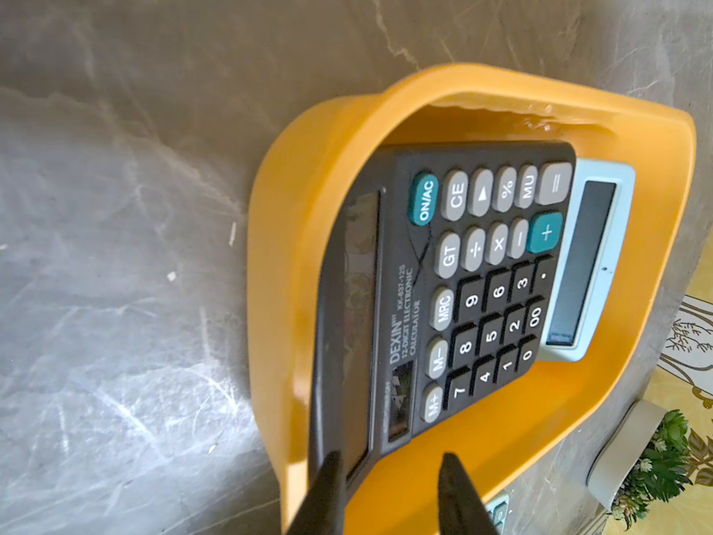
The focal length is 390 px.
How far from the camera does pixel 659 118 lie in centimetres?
15.1

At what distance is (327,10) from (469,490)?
5.47 inches

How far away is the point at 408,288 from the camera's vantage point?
138 mm

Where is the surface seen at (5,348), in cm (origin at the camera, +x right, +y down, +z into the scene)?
(-9.5, 2.1, 11.6)

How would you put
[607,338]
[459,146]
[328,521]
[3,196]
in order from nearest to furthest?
[328,521], [3,196], [459,146], [607,338]

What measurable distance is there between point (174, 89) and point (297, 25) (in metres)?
0.044

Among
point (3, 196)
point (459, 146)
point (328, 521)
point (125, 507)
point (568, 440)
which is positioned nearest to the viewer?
point (328, 521)

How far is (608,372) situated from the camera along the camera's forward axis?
0.242 m

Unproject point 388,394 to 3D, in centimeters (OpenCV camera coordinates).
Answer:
(1.3, 4.5, 15.1)

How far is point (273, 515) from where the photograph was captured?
199 millimetres

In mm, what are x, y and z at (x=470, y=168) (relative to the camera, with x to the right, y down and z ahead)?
(41, -33, 135)

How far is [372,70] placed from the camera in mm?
148

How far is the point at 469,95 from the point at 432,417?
127 mm

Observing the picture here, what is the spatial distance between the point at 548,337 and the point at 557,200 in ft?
0.327

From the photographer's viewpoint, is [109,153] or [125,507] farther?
[125,507]

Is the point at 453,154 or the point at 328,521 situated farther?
the point at 453,154

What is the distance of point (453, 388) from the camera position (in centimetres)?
17.3

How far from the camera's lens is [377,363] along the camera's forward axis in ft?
0.464

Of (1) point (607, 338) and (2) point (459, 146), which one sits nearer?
(2) point (459, 146)

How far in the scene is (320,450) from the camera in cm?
11.9

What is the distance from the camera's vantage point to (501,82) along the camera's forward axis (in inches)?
3.71

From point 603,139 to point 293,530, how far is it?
228mm

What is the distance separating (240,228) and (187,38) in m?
0.056
